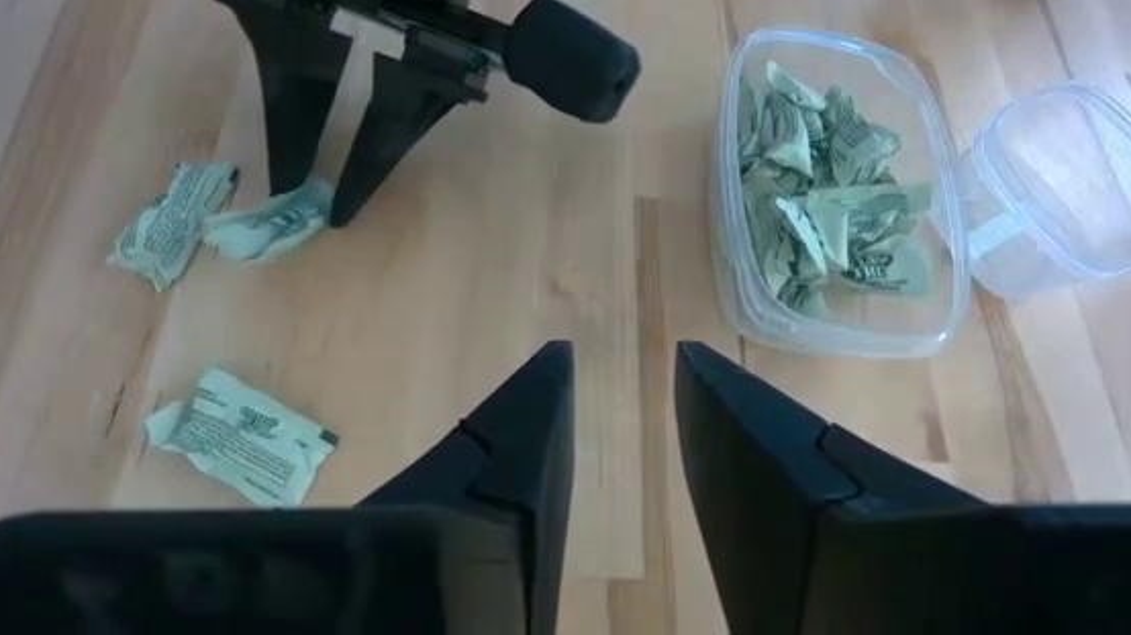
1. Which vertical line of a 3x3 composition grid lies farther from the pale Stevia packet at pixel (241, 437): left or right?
right
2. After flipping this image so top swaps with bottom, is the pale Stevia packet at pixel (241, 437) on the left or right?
left
